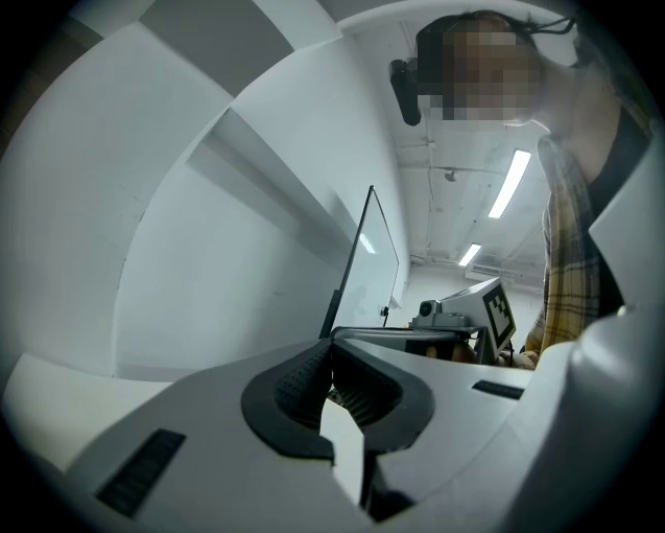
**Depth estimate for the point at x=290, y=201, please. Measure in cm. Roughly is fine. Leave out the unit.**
70

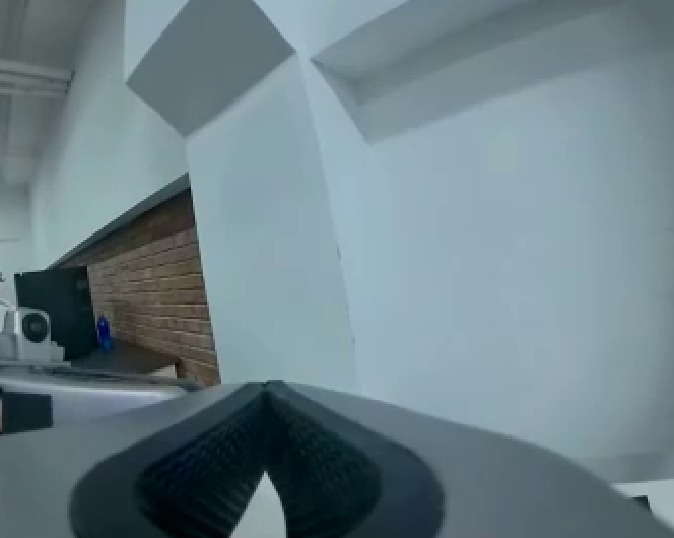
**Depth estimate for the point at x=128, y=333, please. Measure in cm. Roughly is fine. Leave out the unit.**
153

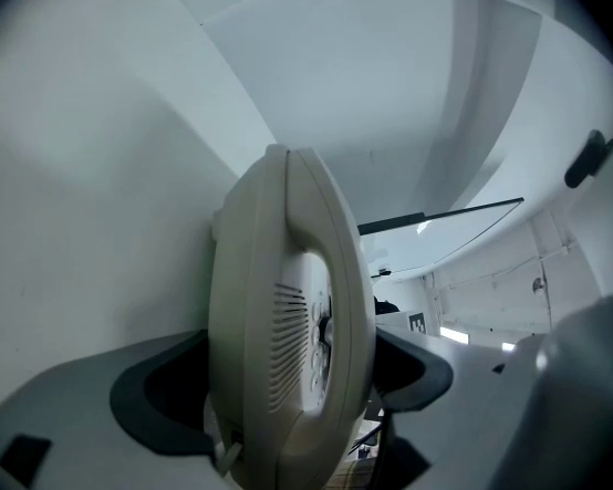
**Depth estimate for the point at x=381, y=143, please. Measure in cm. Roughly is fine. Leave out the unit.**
58

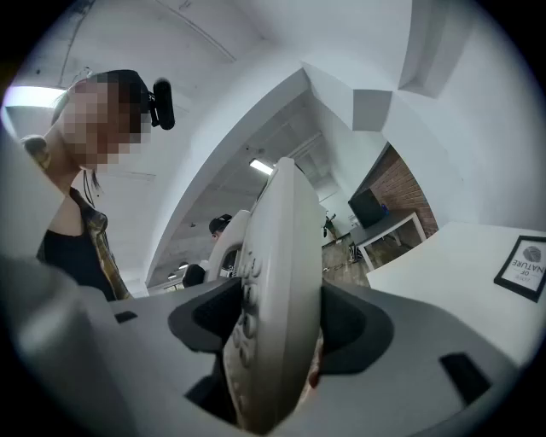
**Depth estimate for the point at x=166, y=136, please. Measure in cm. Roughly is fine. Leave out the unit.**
143

